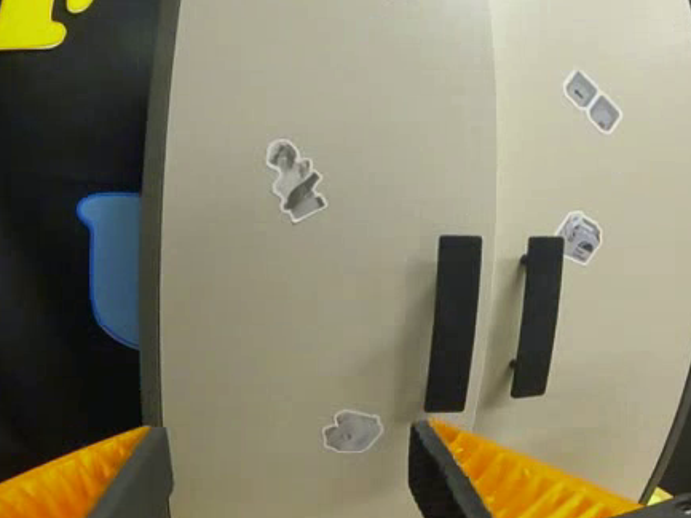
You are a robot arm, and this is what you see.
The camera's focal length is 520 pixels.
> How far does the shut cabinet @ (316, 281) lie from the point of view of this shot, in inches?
13.8 inches
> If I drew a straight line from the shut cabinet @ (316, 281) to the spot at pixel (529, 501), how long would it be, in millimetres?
258 millimetres
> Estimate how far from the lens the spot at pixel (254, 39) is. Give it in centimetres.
33.3 centimetres
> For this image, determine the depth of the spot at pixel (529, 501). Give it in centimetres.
10.4 centimetres
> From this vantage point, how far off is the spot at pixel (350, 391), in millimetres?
359 millimetres
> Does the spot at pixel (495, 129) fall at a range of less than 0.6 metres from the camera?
Yes
